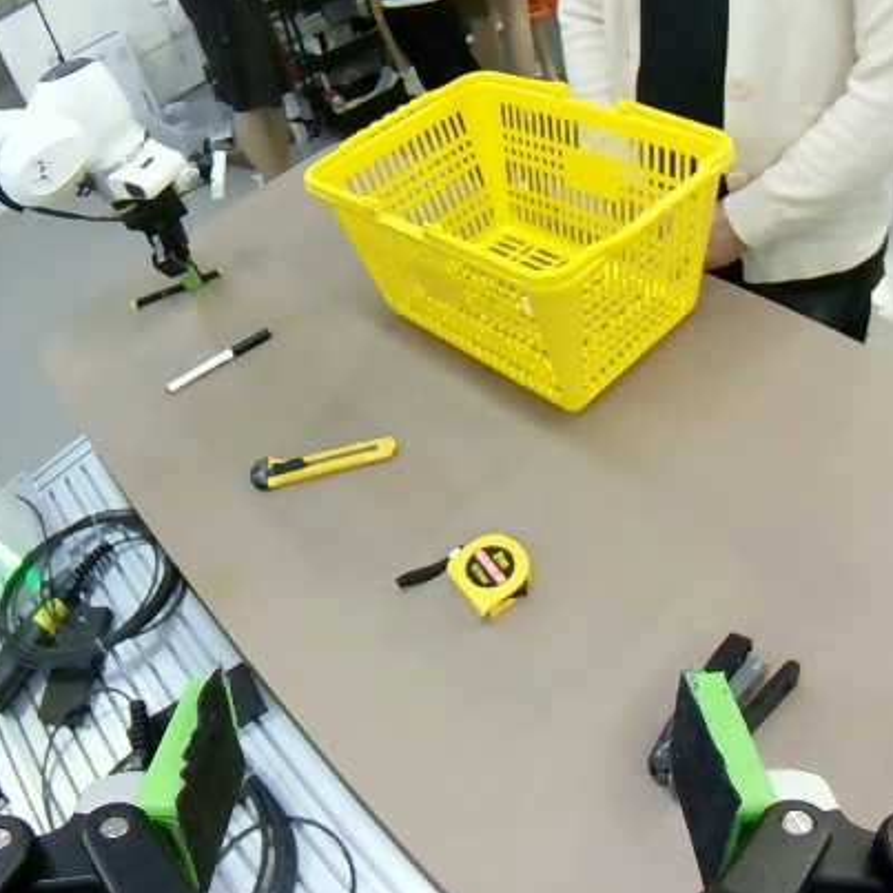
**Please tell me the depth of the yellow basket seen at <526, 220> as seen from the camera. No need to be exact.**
36 inches

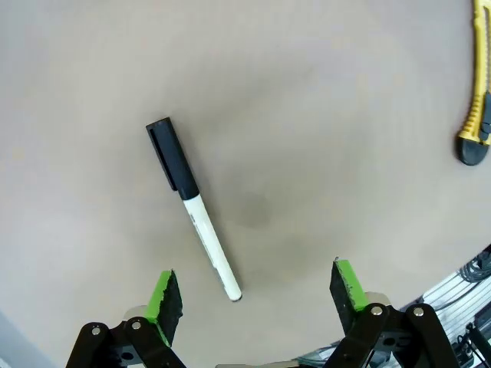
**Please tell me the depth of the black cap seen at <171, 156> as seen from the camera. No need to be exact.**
6 inches

